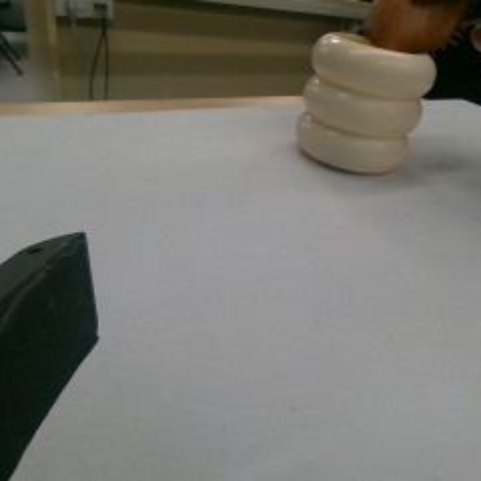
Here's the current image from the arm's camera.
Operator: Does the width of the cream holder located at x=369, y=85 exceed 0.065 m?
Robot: yes
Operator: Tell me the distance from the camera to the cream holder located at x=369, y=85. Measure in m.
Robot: ~0.332 m
